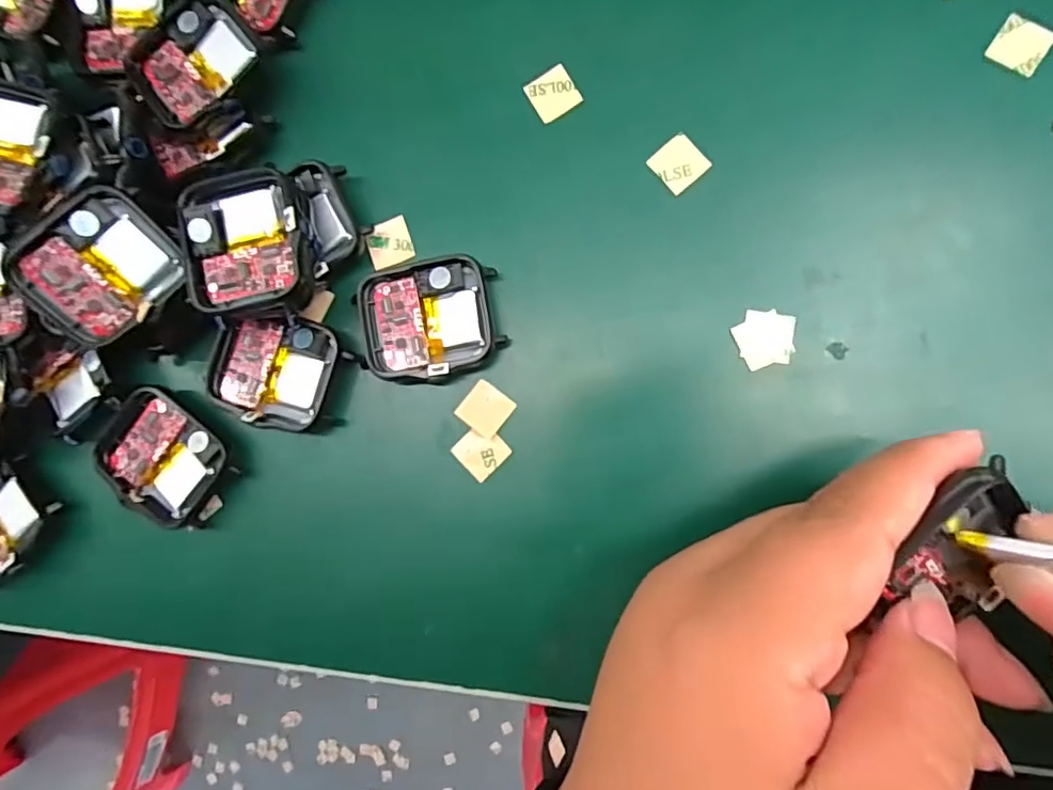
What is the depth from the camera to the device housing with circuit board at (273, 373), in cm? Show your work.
Edge pixels: (208, 373), (333, 372)
Physical size across the view ≈ 4.2 cm
Size in the image = sqrt((333 - 208)^2 + (373 - 372)^2) = 125 px
Focal length ≈ 600 px
Depth = focal length * physical size / size in the image = 600 * 4.2 / 125 = 20.2 cm
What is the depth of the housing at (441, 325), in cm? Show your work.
Edge pixels: (364, 337), (507, 337)
Physical size across the view ≈ 4.7 cm
Size in the image = 507 - 364 = 143 px
Depth = focal length * physical size / size in the image = 600 * 4.7 / 143 = 19.7 cm
